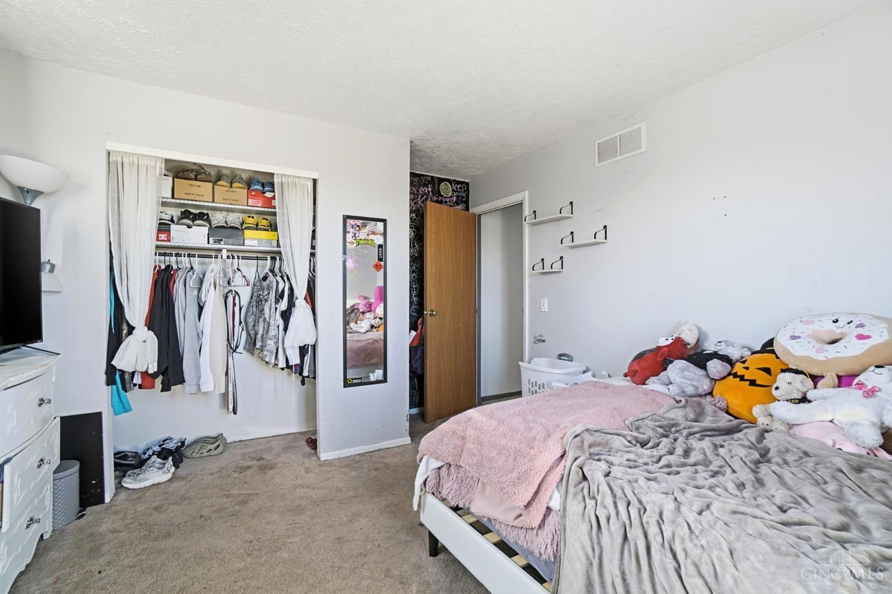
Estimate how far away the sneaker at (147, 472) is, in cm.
246.5
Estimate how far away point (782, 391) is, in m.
1.46
